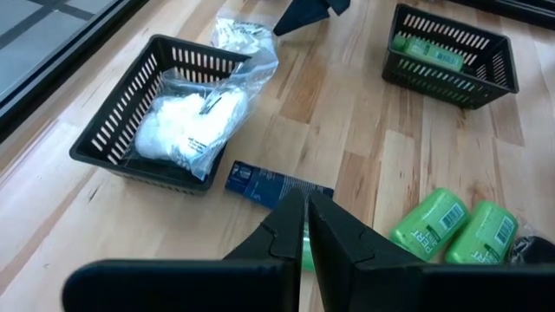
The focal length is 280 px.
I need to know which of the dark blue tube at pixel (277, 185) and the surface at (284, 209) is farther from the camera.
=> Of the dark blue tube at pixel (277, 185) and the surface at (284, 209), the one farther from the camera is the dark blue tube at pixel (277, 185).
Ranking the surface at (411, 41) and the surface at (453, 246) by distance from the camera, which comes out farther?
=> Of the surface at (411, 41) and the surface at (453, 246), the camera is farther from the surface at (411, 41).
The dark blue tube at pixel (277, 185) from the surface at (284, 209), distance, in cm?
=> As the crow flies, the dark blue tube at pixel (277, 185) to the surface at (284, 209) is 17.4 centimeters.
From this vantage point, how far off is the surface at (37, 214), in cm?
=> The surface at (37, 214) lies at roughly 23.9 centimeters from the camera.
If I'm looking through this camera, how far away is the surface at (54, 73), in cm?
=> The surface at (54, 73) lies at roughly 30.0 centimeters from the camera.
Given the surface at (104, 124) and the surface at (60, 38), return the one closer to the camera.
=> Comparing the surface at (104, 124) and the surface at (60, 38), the smaller distance from the camera belongs to the surface at (104, 124).
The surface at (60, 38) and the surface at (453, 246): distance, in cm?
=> The segment joining the surface at (60, 38) and the surface at (453, 246) has a length of 203.1 centimeters.
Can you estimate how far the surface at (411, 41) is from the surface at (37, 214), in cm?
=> The distance of the surface at (37, 214) from the surface at (411, 41) is about 47.1 centimeters.
